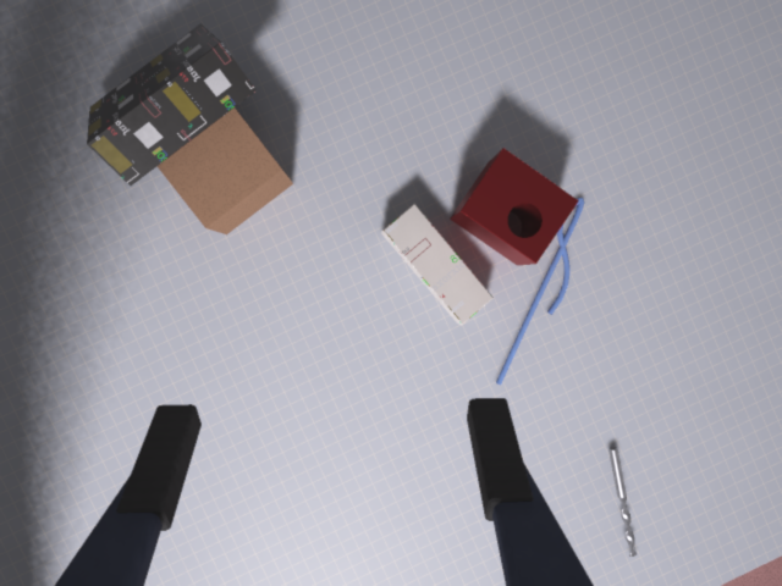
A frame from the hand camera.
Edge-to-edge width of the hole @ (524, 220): 23 millimetres
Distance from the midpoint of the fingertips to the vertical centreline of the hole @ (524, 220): 134 millimetres
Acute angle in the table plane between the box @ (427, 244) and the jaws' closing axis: 50°
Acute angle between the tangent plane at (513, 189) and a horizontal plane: 0°
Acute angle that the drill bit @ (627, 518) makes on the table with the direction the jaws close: 79°
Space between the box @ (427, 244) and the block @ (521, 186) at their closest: 16 millimetres
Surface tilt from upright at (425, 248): 90°
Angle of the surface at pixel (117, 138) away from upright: 53°
